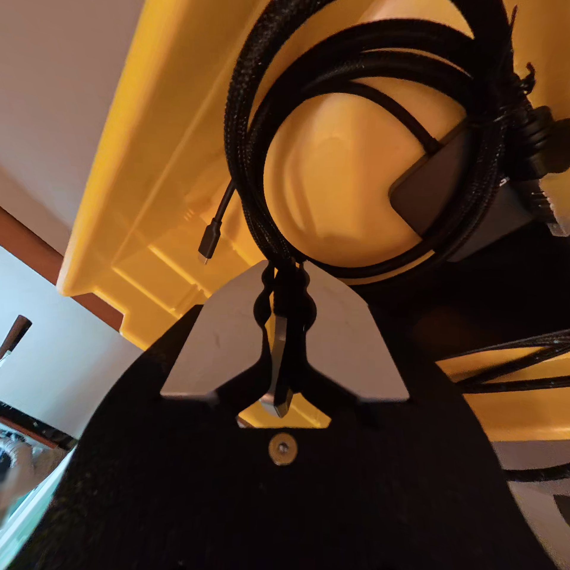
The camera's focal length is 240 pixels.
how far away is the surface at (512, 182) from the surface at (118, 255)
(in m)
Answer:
Looks like 0.200 m.
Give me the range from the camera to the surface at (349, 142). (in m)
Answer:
That's 0.134 m.
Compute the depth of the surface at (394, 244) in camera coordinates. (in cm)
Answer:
Close to 16.2 cm.
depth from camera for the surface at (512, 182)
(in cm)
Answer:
The depth is 11.2 cm.
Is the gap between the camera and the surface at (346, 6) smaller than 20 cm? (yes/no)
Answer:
Yes
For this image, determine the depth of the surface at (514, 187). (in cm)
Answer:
It's roughly 11.5 cm from the lens.
